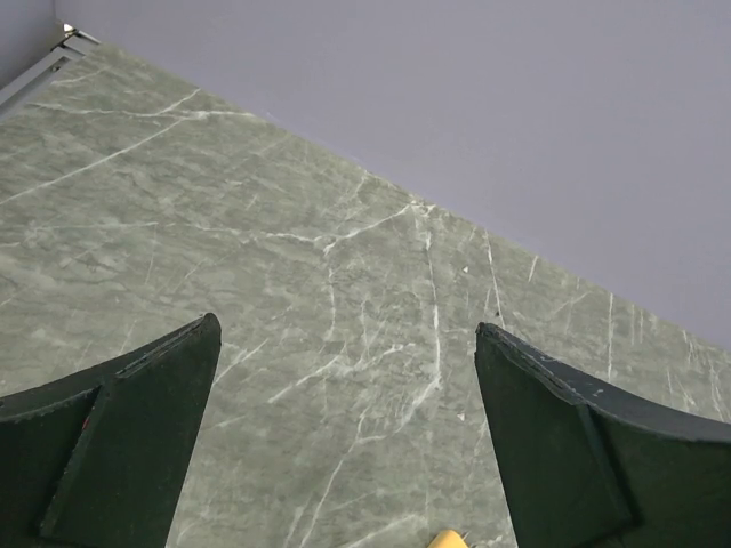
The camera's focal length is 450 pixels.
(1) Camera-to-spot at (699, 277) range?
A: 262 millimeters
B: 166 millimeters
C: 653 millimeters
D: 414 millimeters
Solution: C: 653 millimeters
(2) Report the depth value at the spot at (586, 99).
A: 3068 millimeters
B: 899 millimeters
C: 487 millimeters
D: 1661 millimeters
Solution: C: 487 millimeters
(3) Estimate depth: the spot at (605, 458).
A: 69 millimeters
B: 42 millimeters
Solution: A: 69 millimeters
